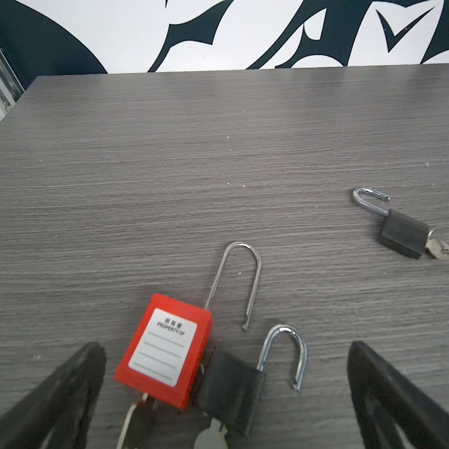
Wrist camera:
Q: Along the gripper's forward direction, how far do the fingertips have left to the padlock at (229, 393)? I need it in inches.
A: 0.7
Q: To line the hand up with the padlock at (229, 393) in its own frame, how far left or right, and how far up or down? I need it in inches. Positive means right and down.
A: [0.2, 2.0]
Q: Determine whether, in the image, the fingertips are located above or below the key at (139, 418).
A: above
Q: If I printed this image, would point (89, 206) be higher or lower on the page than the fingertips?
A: higher
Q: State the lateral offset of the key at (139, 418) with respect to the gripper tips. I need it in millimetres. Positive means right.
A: -40
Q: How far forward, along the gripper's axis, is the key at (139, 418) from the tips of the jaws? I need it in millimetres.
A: 6
